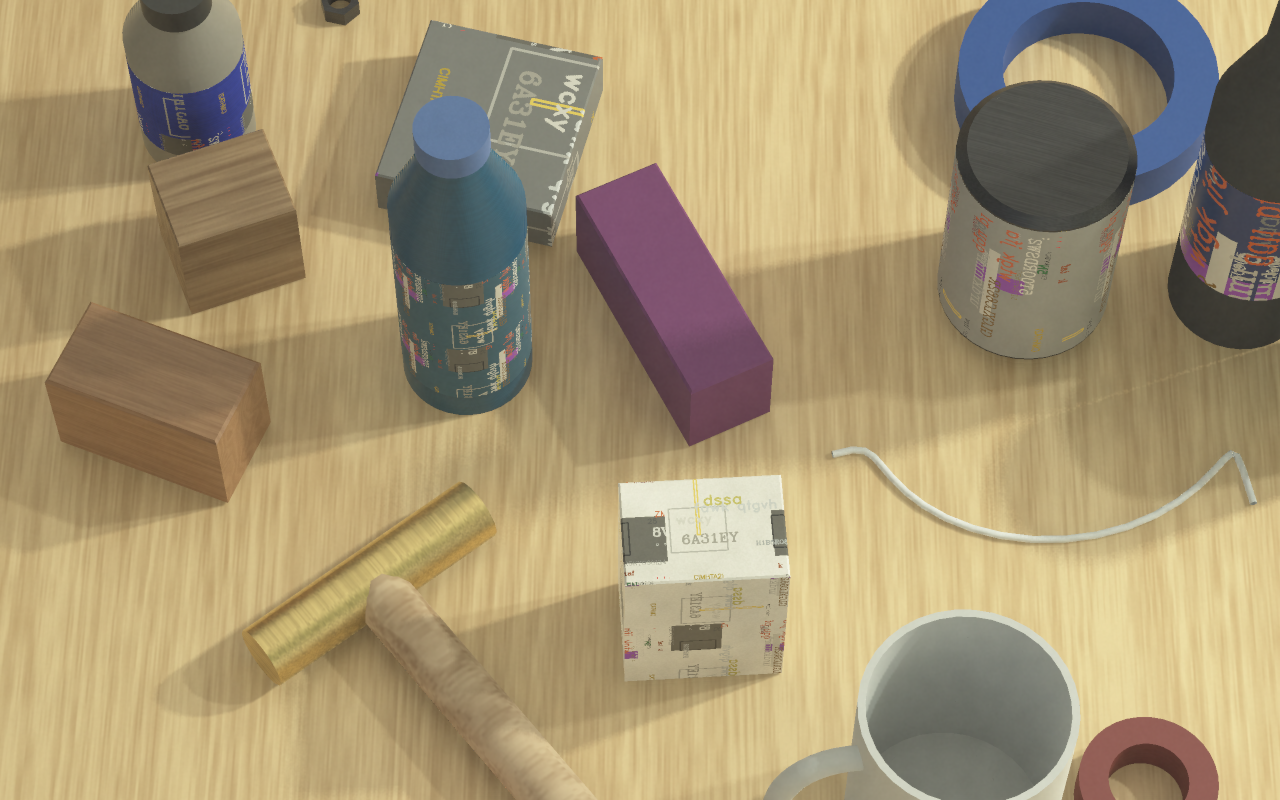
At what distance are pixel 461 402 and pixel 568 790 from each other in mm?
191

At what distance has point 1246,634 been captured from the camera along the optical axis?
1479 millimetres

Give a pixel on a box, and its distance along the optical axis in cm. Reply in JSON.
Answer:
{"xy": [702, 577], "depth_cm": 139.3}

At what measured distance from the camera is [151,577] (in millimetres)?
1490

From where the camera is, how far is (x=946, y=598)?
148.7 centimetres

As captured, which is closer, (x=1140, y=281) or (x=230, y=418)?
(x=230, y=418)

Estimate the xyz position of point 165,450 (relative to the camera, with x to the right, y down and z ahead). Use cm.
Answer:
(-19.6, 2.1, 148.7)

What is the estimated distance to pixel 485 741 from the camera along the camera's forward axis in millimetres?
1430

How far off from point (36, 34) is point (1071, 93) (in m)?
0.475

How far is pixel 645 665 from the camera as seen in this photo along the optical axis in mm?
1455

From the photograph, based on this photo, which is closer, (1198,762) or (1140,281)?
(1198,762)

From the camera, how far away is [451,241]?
4.649 ft

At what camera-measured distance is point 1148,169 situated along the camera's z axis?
1.564 metres

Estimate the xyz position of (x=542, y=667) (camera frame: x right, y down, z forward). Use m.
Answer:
(-0.040, 0.109, 1.470)

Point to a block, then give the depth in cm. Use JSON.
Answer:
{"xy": [227, 221], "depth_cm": 151.1}

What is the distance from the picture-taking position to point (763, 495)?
55.55 inches

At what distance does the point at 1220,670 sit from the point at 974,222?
20.9cm

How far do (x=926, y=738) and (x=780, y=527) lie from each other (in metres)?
0.116
